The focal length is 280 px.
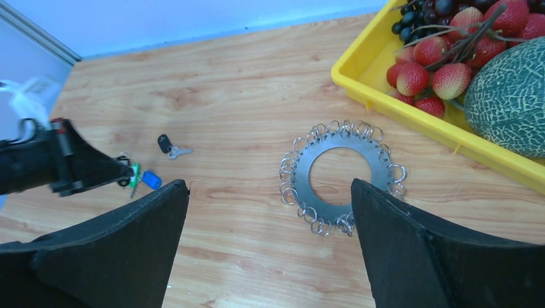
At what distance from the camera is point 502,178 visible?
1.046ft

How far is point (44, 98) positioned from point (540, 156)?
0.560m

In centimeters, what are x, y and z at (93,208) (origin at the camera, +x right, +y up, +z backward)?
(-34.2, -10.8, -53.1)

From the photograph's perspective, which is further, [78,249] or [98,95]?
[98,95]

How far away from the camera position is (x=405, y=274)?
87 millimetres

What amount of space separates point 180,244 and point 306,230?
0.203 m

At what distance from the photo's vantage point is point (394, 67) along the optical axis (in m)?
0.368

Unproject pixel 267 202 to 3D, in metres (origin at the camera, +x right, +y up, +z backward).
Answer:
(-0.004, -0.074, -0.410)

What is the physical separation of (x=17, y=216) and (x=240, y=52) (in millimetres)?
605

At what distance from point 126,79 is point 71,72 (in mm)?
241

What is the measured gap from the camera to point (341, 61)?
388mm

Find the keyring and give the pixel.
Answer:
(340,213)

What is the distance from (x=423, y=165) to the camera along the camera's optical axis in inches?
13.95

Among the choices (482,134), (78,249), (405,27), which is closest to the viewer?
(78,249)

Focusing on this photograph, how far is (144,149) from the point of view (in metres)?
0.545

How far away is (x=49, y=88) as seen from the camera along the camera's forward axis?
13.87 inches

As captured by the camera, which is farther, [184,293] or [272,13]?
[272,13]

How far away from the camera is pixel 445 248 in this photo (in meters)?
0.067
